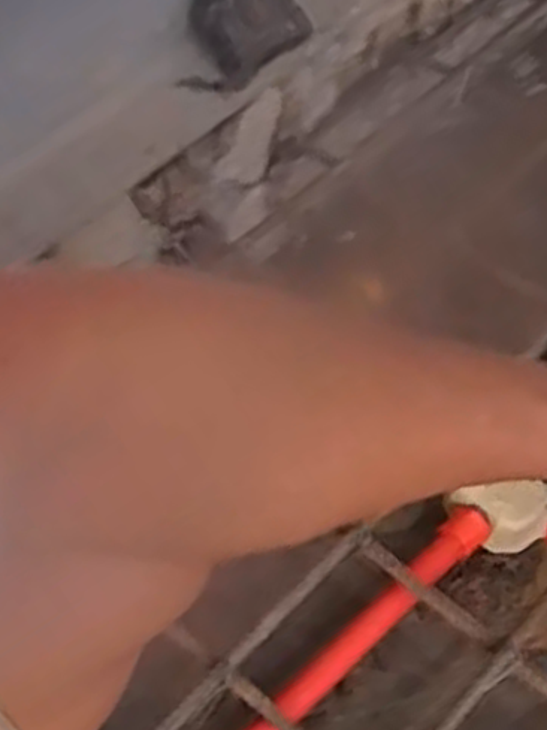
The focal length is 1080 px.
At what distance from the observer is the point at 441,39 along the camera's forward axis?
1.26 meters

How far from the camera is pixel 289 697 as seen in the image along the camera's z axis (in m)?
0.78

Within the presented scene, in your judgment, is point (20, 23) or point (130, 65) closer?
point (20, 23)

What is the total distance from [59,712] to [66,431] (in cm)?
14.7

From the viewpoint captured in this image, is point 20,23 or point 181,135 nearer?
point 20,23

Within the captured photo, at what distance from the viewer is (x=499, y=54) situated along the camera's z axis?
1.31 m

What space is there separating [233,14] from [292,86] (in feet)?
0.68

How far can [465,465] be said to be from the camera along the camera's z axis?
1.359 feet

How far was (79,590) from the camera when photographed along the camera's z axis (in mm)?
360

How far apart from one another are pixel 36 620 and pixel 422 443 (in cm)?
14.8

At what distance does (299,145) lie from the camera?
1.15m

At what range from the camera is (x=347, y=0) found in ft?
3.38

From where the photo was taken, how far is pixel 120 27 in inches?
35.24

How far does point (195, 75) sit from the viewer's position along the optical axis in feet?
3.19

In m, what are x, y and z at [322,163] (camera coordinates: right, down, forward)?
(0.051, -0.202, 1.130)

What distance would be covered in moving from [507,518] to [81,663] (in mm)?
548

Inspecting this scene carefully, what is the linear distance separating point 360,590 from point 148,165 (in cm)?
39.6

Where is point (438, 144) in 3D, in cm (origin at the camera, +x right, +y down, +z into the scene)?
(18.4, -24.1, 122.3)

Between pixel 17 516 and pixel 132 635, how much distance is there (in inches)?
3.69

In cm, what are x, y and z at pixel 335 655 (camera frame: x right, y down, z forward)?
(4.7, 22.0, 79.5)
